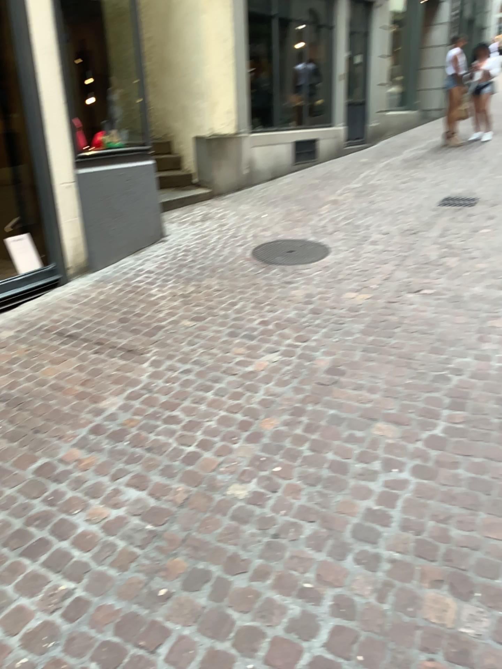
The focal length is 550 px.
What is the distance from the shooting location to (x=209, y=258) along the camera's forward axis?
195 inches

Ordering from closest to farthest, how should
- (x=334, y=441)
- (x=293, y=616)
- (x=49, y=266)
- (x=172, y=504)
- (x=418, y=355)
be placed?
1. (x=293, y=616)
2. (x=172, y=504)
3. (x=334, y=441)
4. (x=418, y=355)
5. (x=49, y=266)

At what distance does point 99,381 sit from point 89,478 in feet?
2.74

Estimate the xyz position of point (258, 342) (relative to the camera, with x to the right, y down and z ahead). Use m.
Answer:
(0.06, 0.09, 3.45)

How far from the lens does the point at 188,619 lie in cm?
173

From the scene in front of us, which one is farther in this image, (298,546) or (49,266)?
(49,266)

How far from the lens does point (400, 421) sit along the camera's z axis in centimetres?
259

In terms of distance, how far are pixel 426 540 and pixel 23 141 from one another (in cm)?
402

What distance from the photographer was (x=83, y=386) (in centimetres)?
309

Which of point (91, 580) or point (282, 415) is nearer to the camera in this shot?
point (91, 580)

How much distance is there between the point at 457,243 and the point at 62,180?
343cm

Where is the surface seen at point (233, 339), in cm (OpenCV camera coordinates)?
(-11, 8, 351)

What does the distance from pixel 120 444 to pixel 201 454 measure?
0.40 m

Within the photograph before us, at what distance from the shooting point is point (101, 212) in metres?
4.85

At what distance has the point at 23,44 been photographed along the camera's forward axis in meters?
4.12

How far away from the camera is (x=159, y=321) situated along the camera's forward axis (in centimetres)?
384

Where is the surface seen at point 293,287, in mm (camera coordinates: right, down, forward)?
(330, -305, 4254)

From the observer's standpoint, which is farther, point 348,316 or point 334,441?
point 348,316

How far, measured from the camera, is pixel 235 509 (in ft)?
7.09

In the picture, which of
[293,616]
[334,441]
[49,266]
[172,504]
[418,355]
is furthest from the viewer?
[49,266]

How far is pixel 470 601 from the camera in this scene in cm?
171

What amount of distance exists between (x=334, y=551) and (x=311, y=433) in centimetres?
70

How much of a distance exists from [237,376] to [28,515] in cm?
129
